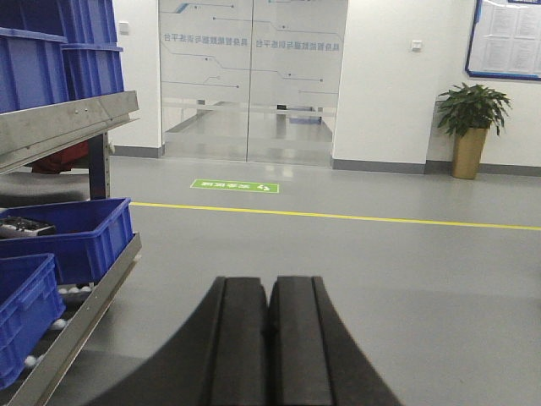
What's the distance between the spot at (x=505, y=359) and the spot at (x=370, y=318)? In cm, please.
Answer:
51.1 cm
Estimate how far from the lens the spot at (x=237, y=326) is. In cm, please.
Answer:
9.9 cm
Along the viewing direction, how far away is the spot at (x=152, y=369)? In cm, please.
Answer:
8.4 cm
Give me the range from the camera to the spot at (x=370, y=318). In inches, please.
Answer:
70.5 in
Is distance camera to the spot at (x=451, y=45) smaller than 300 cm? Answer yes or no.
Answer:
No
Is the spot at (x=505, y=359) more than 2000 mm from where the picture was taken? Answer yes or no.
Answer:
No
